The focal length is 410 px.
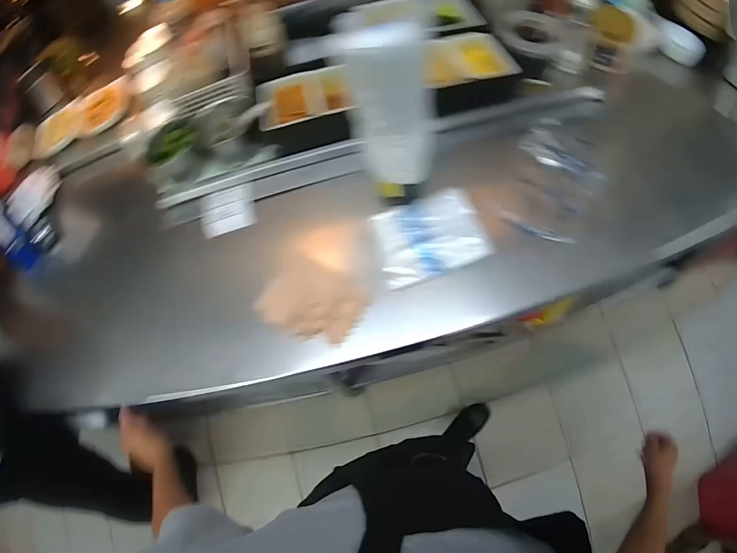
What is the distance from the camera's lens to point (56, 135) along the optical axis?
79.2cm

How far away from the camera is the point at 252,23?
0.655 meters

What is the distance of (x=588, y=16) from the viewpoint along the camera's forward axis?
2.172 feet

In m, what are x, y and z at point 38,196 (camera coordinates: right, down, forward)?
(-0.820, -0.173, 0.767)

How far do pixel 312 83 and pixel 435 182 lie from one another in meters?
0.287

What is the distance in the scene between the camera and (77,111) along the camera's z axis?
0.816 metres

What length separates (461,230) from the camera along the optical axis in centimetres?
62.1

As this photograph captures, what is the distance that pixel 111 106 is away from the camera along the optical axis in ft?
2.657

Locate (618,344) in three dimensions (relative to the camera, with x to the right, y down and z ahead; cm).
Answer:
(89.1, 26.5, 126.6)

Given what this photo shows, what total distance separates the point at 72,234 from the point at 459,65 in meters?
0.956

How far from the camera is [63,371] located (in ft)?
2.741

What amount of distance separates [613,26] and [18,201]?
1.467 m

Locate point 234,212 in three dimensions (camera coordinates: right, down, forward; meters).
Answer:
(-0.235, -0.109, 0.689)

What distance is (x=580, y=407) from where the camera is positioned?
121.0 centimetres

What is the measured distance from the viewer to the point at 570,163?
666 millimetres

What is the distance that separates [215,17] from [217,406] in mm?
1204
